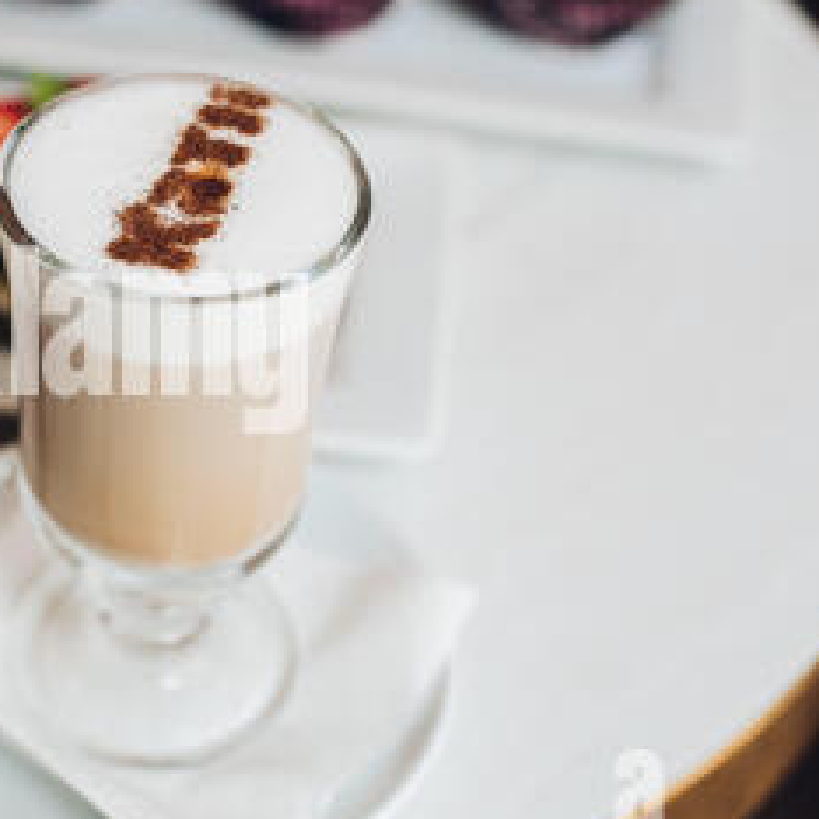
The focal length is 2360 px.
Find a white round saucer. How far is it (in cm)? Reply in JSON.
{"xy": [26, 792], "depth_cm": 53.6}
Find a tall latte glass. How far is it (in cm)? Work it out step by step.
Pixel: (169, 397)
Endpoints: (148, 761), (183, 75)
Size in the image = sqrt((183 - 148)^2 + (761 - 75)^2) = 687 px
Real size ≈ 15.2 cm
Depth = focal length * real size / size in the image = 2360 * 15.2 / 687 = 52.2 cm
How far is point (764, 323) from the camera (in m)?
0.65
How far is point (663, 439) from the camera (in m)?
0.62
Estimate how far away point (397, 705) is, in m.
0.55
